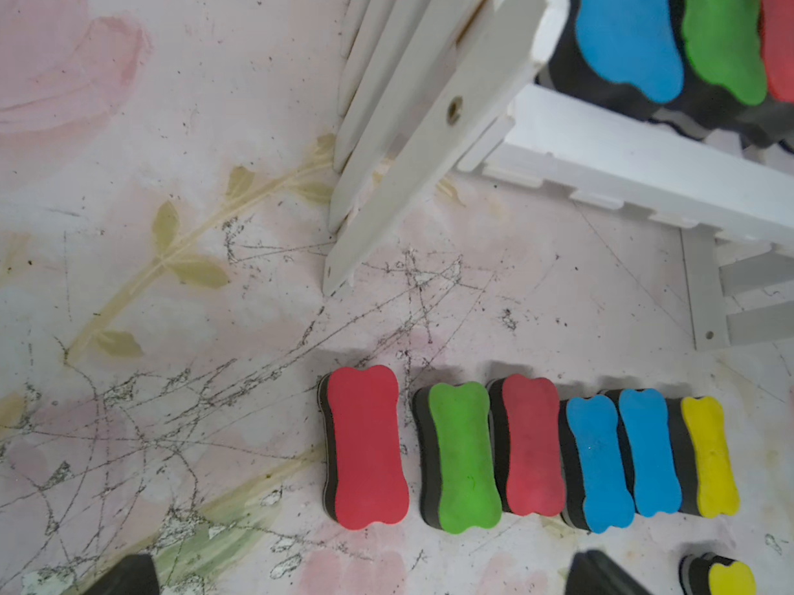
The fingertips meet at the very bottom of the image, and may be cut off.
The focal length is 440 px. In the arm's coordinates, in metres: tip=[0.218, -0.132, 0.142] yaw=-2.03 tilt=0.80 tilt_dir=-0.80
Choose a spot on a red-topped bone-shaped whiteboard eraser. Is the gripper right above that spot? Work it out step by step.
Red-topped bone-shaped whiteboard eraser: pixel (364, 493)
Spot straight below the gripper: (279, 514)
Offset right in the picture ≈ 0.037 m
Offset up in the picture ≈ 0.009 m
Picture right, in the arm's axes = (cos(yaw), sin(yaw)) = (cos(-2.03), sin(-2.03)) = (-0.443, -0.896)
Picture up, in the arm's axes = (-sin(yaw), cos(yaw)) = (0.896, -0.443)
Move = offset right * picture right + offset up * picture up = 0.037 * (-0.443, -0.896) + 0.009 * (0.896, -0.443) = (-0.008, -0.037) m
Target = tip + move = (0.218, -0.132) + (-0.008, -0.037) = (0.210, -0.169) m
Length of the move = sqrt((-0.008)^2 + (-0.037)^2) = 0.038 m
Lined up (within 0.02 m)? 0.038 >= 0.02, so no
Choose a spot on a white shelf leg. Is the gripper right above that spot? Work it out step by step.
White shelf leg: pixel (510, 52)
Spot straight below the gripper: (279, 514)
Offset right in the picture ≈ 0.020 m
Offset up in the picture ≈ 0.101 m
Picture right, in the arm's axes = (cos(yaw), sin(yaw)) = (cos(-2.03), sin(-2.03)) = (-0.443, -0.896)
Picture up, in the arm's axes = (-sin(yaw), cos(yaw)) = (0.896, -0.443)
Move = offset right * picture right + offset up * picture up = 0.020 * (-0.443, -0.896) + 0.101 * (0.896, -0.443) = (0.082, -0.063) m
Target = tip + move = (0.218, -0.132) + (0.082, -0.063) = (0.300, -0.195) m
Length of the move = sqrt(0.082^2 + (-0.063)^2) = 0.103 m
Lined up (within 0.02 m)? 0.103 >= 0.02, so no
